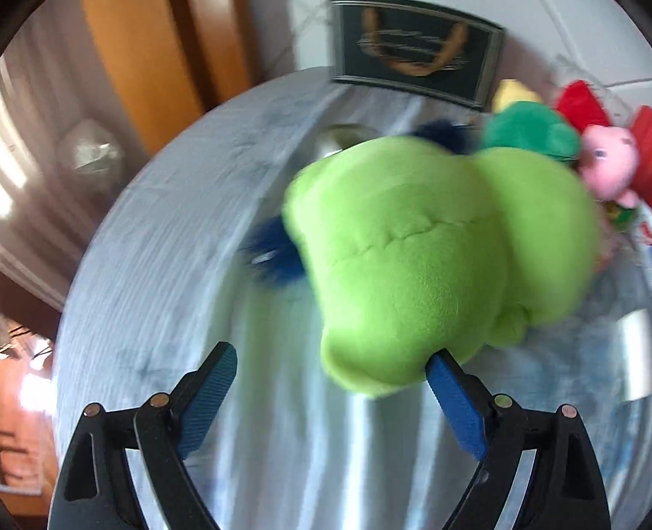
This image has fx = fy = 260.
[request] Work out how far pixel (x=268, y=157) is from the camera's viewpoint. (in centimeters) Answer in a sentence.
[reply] Pixel (x=268, y=157) appears at a camera distance of 28.0 centimeters.
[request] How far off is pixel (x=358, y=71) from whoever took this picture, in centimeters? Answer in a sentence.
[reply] Seen from the camera, pixel (x=358, y=71) lies at a depth of 35.5 centimeters.
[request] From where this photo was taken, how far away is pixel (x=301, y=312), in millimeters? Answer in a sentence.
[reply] Pixel (x=301, y=312) appears at a camera distance of 185 millimeters.
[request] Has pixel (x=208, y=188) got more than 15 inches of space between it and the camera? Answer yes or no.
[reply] no
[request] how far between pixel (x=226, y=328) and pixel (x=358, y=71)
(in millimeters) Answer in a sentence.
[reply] distance from pixel (x=226, y=328) to pixel (x=358, y=71) is roughly 430 millimeters
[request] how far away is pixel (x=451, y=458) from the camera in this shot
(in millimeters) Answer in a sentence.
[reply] From where the picture was taken, pixel (x=451, y=458) is about 125 millimeters away.
